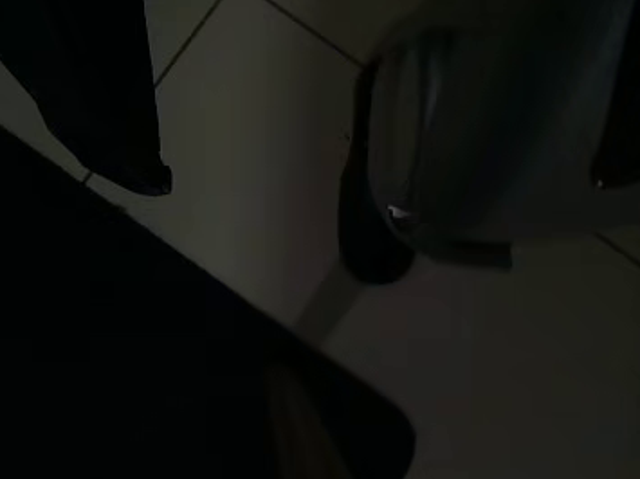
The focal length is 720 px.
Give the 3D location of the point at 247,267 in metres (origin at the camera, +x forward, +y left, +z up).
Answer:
(0.643, 0.065, -0.025)

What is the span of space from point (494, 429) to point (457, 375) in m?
0.059

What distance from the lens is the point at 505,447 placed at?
24.90 inches

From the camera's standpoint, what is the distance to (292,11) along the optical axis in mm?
647

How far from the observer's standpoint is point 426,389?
634mm

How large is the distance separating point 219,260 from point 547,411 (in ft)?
1.061

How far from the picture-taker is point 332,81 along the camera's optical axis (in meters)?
0.642

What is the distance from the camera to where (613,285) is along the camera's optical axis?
632 millimetres

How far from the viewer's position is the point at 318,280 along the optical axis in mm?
640

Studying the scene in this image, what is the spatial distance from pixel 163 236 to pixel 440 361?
0.895 feet

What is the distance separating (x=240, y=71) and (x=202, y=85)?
0.120ft

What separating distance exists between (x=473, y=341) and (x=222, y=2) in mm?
378

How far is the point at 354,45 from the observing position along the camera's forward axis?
2.112ft

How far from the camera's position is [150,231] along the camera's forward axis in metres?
0.647

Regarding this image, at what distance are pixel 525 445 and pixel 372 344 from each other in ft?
0.540

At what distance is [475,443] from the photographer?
633 mm

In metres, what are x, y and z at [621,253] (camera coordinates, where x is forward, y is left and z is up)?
(0.632, -0.267, -0.012)

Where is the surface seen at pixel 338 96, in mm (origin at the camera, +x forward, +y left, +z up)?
(642, -16, 127)
